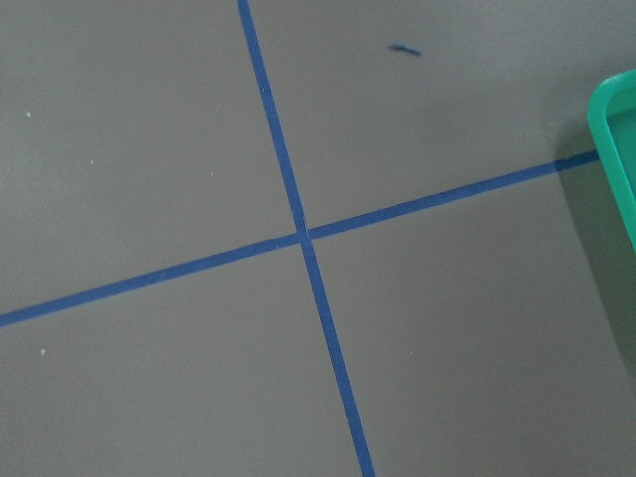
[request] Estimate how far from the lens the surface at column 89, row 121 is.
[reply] 43.5 cm
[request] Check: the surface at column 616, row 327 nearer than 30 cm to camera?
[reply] No
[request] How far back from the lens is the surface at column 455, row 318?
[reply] 41.8 cm
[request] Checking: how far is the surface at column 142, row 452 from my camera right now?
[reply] 40.8 cm
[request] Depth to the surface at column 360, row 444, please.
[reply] 40.8 cm
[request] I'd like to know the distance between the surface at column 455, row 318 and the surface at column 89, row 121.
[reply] 36.9 cm
